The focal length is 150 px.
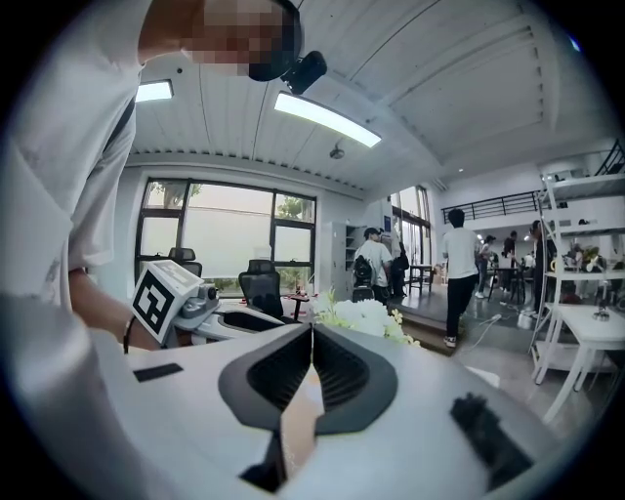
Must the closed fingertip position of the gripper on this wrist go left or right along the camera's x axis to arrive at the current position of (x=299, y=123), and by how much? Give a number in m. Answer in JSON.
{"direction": "left", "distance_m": 0.182}

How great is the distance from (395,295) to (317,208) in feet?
9.05

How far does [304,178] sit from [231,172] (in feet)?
4.44

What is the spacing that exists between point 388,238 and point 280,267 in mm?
2660

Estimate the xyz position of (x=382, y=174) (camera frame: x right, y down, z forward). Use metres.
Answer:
(1.383, -1.543, 2.629)

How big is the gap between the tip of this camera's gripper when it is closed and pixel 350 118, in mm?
1752

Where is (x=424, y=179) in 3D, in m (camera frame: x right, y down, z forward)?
(1.973, -1.277, 2.119)

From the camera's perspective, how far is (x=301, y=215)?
3135 mm

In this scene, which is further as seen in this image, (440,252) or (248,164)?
(440,252)

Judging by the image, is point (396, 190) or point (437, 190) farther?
point (437, 190)

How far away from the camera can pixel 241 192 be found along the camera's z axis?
2.61 meters

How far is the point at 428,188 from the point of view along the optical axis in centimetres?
503.6

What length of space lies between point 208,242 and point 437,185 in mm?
7793

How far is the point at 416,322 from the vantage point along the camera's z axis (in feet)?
7.03

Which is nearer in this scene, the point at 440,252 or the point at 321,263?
the point at 321,263

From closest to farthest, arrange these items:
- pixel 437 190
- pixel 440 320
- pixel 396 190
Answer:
pixel 440 320 → pixel 396 190 → pixel 437 190

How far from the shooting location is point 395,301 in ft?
9.72

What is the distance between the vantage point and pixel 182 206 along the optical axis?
2.07 m

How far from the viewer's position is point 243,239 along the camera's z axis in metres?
2.63

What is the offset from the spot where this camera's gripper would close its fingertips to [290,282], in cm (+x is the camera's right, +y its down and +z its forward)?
(-48.5, 62.5, 293.1)

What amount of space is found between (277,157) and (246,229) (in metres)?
1.44

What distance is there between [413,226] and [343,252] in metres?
3.92

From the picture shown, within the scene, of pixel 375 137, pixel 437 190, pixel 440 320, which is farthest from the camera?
pixel 437 190

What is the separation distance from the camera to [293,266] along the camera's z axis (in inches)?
120.38

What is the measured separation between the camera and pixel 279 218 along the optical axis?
2.94m

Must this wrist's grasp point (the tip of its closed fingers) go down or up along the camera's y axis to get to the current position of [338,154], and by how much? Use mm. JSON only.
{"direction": "up", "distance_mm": 1277}

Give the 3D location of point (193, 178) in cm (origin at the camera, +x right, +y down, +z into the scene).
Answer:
(-225.2, -136.0, 214.7)
